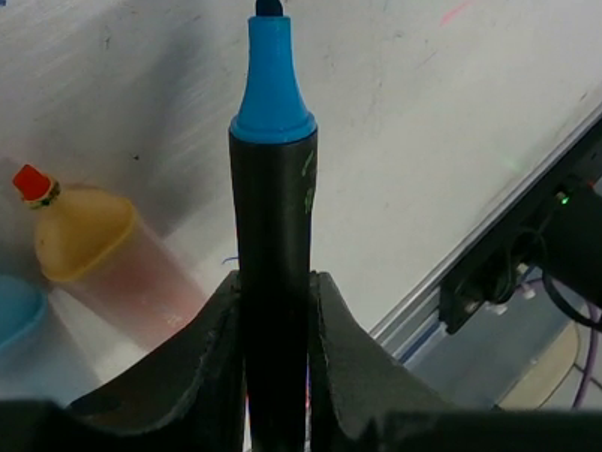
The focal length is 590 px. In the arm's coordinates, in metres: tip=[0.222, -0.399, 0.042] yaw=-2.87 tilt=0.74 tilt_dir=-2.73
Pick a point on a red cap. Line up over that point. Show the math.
Red cap: pixel (33, 184)
Going straight down, the gripper lands at: (212, 205)
Offset right in the picture ≈ -0.043 m
Offset up in the picture ≈ 0.041 m
Picture right, in the arm's axes = (cos(yaw), sin(yaw)) = (cos(-2.87), sin(-2.87)) = (-0.963, -0.268)
Picture up, in the arm's axes = (-sin(yaw), cos(yaw)) = (0.268, -0.963)
Move = offset right * picture right + offset up * picture up = -0.043 * (-0.963, -0.268) + 0.041 * (0.268, -0.963) = (0.052, -0.028) m
Goal = tip + move = (0.222, -0.399) + (0.052, -0.028) = (0.274, -0.427) m
Distance to move = sqrt(0.052^2 + (-0.028)^2) = 0.059 m
Lined up before moving (within 0.02 m)? 0.059 >= 0.02, so no
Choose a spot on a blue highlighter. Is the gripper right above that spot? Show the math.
Blue highlighter: pixel (273, 135)
Going straight down, the gripper lands at: (212, 205)
Offset right in the picture ≈ -0.009 m (as if seen from straight overhead; perspective puts the point's pixel right of the landing spot)
Offset up in the picture ≈ 0.054 m
Picture right, in the arm's axes = (cos(yaw), sin(yaw)) = (cos(-2.87), sin(-2.87)) = (-0.963, -0.268)
Picture up, in the arm's axes = (-sin(yaw), cos(yaw)) = (0.268, -0.963)
Move = offset right * picture right + offset up * picture up = -0.009 * (-0.963, -0.268) + 0.054 * (0.268, -0.963) = (0.023, -0.050) m
Goal = tip + move = (0.222, -0.399) + (0.023, -0.050) = (0.245, -0.449) m
Distance to move = sqrt(0.023^2 + (-0.050)^2) = 0.055 m
Lined up (within 0.02 m)? 0.055 >= 0.02, so no
